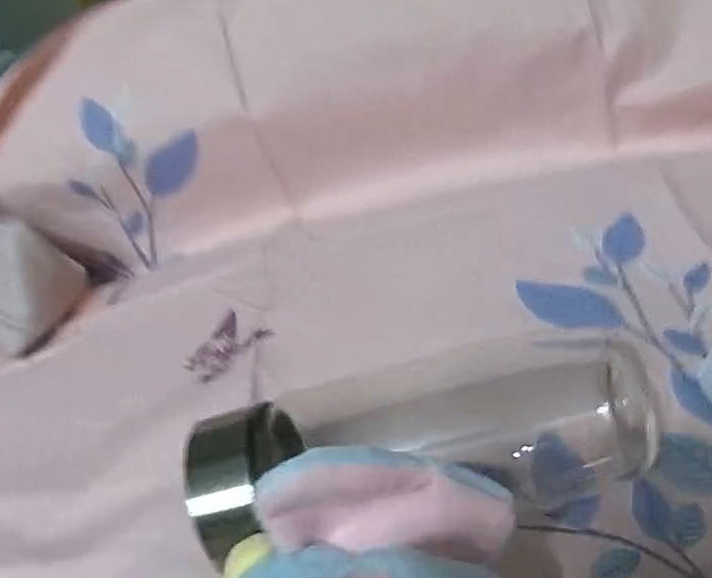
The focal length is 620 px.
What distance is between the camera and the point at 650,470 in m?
0.210

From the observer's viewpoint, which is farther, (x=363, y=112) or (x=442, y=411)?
(x=363, y=112)

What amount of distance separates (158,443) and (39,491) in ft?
0.282

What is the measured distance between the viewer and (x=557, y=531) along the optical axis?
205 mm

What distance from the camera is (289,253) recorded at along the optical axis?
0.403 m

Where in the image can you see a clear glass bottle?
(429, 431)

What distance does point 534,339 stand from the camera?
10.99 inches

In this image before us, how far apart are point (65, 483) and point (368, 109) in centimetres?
30.2

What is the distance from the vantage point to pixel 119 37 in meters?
0.437

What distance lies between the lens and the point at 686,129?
0.388 meters

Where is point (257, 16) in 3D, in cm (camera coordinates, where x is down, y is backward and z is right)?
(-19.9, -41.3, -7.6)

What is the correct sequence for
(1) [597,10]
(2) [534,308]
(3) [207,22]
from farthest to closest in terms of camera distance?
(3) [207,22], (1) [597,10], (2) [534,308]

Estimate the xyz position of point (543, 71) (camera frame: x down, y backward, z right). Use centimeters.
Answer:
(-15.6, -39.6, 12.0)

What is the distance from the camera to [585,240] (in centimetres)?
32.5

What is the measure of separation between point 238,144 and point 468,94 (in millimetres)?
163

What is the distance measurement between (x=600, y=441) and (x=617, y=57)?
0.950 feet

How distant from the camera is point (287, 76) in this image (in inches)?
16.39

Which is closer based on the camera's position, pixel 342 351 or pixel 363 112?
pixel 342 351
